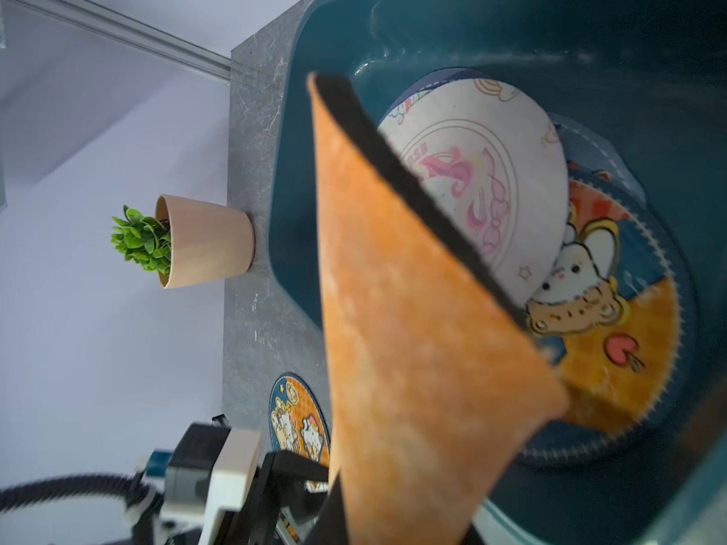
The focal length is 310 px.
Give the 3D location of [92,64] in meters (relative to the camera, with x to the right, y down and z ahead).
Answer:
(-0.437, -0.315, 0.524)

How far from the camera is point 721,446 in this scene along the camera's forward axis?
94 millimetres

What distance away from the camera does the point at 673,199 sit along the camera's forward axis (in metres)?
0.14

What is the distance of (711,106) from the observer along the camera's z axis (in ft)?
0.42

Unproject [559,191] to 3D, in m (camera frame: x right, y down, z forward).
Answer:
(0.120, -0.046, 0.178)

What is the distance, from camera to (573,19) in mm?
167

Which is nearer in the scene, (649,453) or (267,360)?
(649,453)

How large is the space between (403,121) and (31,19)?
1.982ft

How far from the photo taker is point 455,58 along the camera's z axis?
0.758 ft

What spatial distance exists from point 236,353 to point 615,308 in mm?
616

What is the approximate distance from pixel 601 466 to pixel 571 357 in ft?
0.18

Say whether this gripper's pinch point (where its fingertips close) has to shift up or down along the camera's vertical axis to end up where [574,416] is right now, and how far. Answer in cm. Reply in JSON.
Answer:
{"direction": "down", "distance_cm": 3.1}

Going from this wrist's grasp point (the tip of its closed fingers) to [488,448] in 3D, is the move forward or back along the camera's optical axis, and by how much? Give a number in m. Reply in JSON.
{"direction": "back", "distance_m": 0.027}

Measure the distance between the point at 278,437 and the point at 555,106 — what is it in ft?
1.73

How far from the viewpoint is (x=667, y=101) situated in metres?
0.14

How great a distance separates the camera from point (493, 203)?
207mm

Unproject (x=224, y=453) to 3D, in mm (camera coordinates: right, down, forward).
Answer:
(-81, 100, 189)

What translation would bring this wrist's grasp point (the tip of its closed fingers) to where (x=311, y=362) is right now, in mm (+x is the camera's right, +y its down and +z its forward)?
(-74, 61, 316)

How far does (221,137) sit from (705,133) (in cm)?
69.9

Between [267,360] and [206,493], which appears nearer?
[206,493]

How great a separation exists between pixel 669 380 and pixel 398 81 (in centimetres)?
27.8

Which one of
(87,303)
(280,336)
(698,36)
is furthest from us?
(87,303)

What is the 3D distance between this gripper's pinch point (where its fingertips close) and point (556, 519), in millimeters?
125

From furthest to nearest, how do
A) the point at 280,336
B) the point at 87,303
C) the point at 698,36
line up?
the point at 87,303 > the point at 280,336 > the point at 698,36

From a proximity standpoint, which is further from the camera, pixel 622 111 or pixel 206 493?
pixel 206 493

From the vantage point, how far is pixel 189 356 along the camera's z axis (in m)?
0.67

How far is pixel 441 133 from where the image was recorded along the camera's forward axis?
0.24 meters
